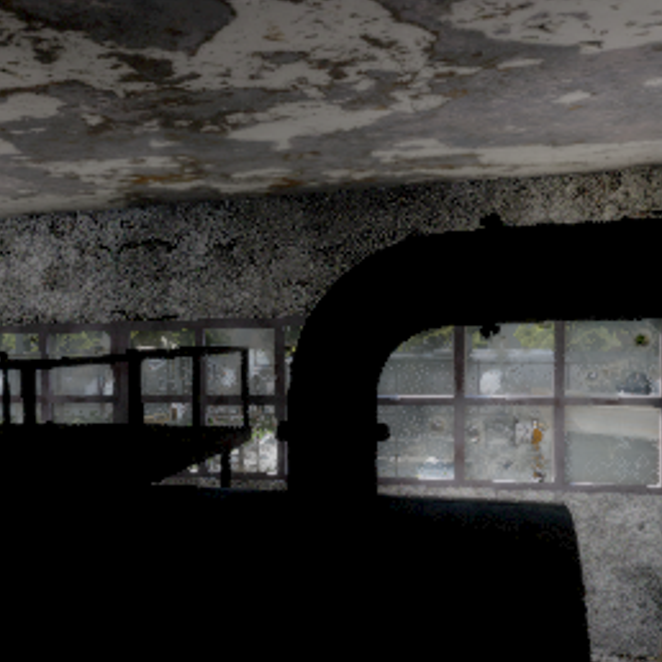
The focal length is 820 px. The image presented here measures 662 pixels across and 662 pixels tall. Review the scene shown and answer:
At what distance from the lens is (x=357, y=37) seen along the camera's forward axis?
601 cm

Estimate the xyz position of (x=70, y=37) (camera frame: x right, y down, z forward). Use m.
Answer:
(-1.82, -2.01, 5.61)

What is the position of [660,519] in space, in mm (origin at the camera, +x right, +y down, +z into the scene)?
(4268, 2547, 11438)

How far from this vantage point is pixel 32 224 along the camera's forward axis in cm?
1322

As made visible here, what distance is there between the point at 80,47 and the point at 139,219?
7170 mm

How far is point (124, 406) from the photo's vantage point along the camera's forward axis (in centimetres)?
1295

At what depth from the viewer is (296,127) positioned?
8416 mm

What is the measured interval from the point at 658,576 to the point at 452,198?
228 inches

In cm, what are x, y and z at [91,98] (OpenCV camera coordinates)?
(-211, -199, 703)

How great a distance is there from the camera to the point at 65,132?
26.5 ft

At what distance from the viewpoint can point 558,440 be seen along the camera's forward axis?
1172 cm

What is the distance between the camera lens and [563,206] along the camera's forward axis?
11692 millimetres

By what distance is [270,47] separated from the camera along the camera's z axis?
6089 millimetres

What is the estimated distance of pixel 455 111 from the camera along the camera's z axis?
818 centimetres
